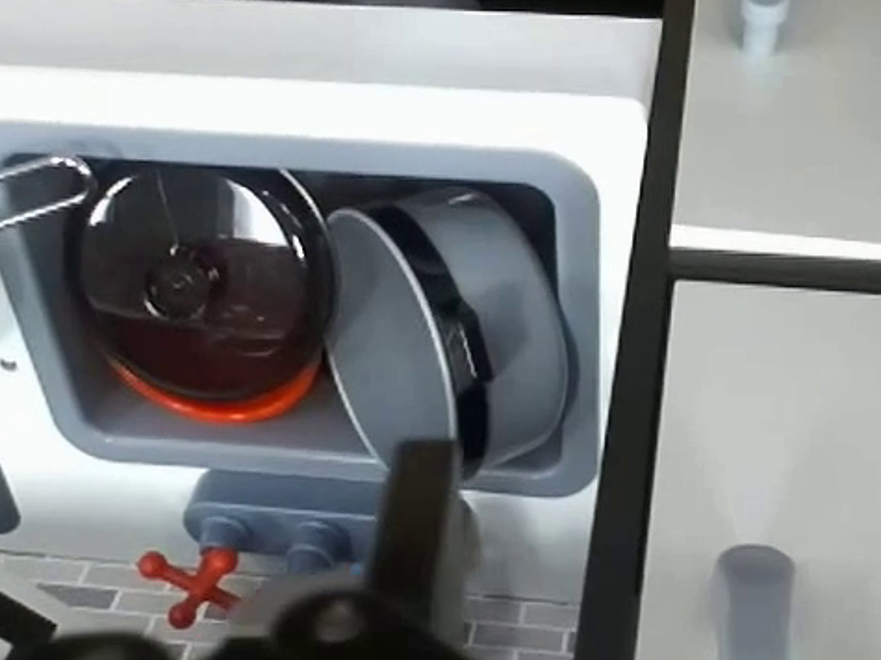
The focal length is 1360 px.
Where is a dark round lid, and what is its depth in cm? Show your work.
Position in the image: (206, 269)
Edges: (76, 283), (332, 283)
Apparent size = 332 - 76 = 256 px
True size ≈ 11.1 cm
Depth = focal length · true size / apparent size = 1360 · 11.1 / 256 = 59.0 cm
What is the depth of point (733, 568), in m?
0.309
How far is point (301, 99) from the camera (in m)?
0.511
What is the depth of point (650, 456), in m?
0.371
